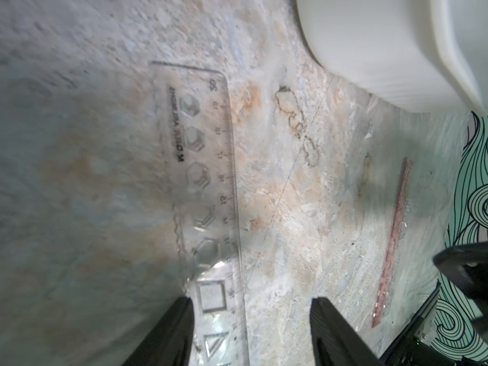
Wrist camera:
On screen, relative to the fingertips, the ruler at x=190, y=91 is higher.
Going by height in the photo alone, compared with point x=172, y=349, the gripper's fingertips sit higher.
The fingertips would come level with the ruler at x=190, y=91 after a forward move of 3 centimetres.
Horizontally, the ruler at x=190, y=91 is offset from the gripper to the left.
